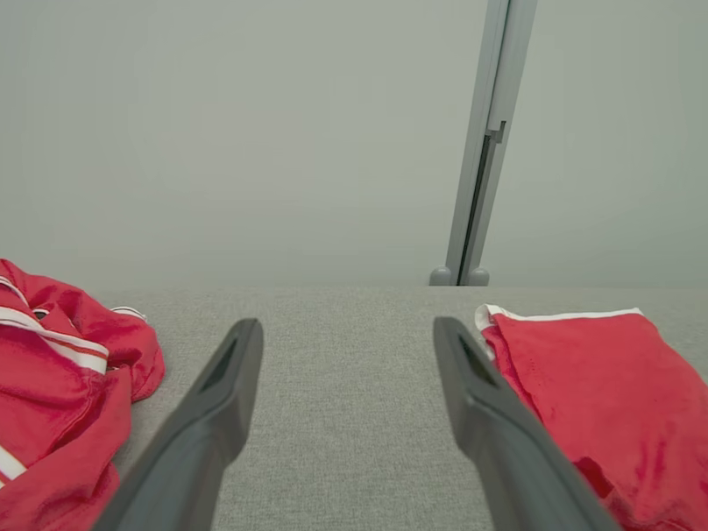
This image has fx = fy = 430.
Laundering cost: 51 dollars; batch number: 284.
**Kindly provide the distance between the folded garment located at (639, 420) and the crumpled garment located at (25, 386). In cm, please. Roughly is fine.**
About 35 centimetres, straight-line.

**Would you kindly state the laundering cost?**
The laundering cost is 51 dollars.

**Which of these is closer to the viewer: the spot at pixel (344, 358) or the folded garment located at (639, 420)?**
The folded garment located at (639, 420).

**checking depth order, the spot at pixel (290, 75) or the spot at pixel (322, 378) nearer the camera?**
The spot at pixel (322, 378) is closest.

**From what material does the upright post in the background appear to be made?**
The upright post appears to be made of metal.

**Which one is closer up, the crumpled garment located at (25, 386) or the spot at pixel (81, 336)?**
The crumpled garment located at (25, 386) is closer.

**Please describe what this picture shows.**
The picture shows two red fabric items with white trim lying on a grey surface, one at the left and one at the right, with two dark gripper fingers in the foreground and a pale panel with a metal frame behind.

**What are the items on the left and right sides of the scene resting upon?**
They are resting on a grey, textured surface.

